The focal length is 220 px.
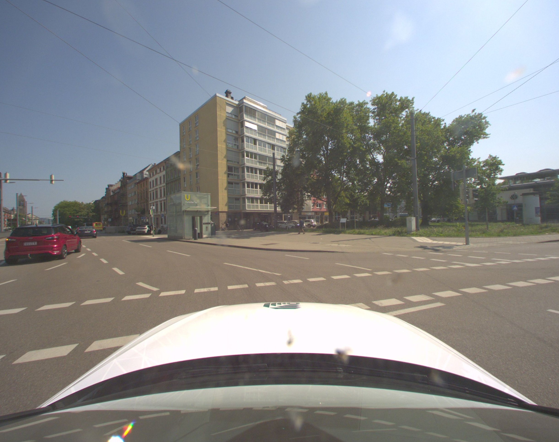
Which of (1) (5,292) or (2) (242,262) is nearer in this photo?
(1) (5,292)

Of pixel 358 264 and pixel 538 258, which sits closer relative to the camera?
pixel 358 264

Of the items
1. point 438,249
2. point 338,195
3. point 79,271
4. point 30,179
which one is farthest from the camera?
point 338,195

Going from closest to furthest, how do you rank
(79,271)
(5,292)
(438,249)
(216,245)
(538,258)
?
1. (5,292)
2. (79,271)
3. (538,258)
4. (438,249)
5. (216,245)

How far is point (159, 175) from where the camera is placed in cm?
5684

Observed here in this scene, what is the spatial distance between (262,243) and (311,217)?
4181 cm

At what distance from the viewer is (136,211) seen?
6844 cm

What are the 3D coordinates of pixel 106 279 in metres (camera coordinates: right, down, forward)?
(-4.60, 1.53, 5.87)

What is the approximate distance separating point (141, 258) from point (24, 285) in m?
4.08

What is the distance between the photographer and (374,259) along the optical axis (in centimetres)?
833

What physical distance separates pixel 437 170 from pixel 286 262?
1382 inches

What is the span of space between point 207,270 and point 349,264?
452cm

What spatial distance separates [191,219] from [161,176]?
43.5m

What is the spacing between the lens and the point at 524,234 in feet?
52.7

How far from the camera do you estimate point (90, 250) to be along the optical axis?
40.5ft

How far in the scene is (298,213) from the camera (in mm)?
51696

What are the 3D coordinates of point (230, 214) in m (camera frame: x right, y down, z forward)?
(-8.55, -1.14, 38.32)

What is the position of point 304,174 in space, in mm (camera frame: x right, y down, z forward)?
(3876, -7175, 34357)

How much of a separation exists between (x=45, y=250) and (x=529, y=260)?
18053mm

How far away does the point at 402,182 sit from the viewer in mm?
27734

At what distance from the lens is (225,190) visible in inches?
1476

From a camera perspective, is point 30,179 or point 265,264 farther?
point 30,179

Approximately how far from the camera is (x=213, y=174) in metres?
37.8
